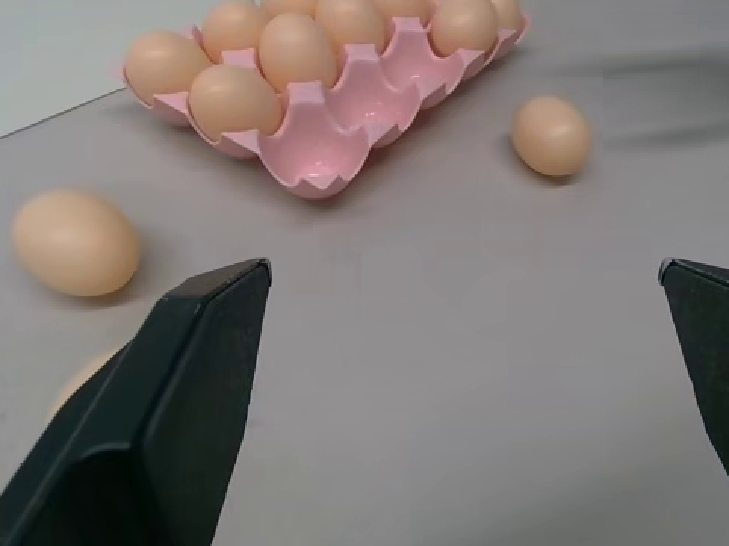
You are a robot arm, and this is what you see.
**Point 354,194 is how far from point 200,86, in inches? Reply in plain English.**
About 3.4 inches.

**Point 424,229 is how far from point 159,62, in inches? Reply in plain English.**
About 5.9 inches.

**Point 359,306 is how far from point 307,117, in inches? Reply in plain English.**
About 4.0 inches.

**distance from camera to point 307,117, in inches? Reply in plain English.**
It's roughly 11.3 inches from the lens.

**Is point 159,62 nearer than 20 inches to the camera or not?**
yes

**I need the depth offset of point 354,194 relative to point 359,306, please. (Unit: inches) Reply in plain English.**
The gap is 1.8 inches.

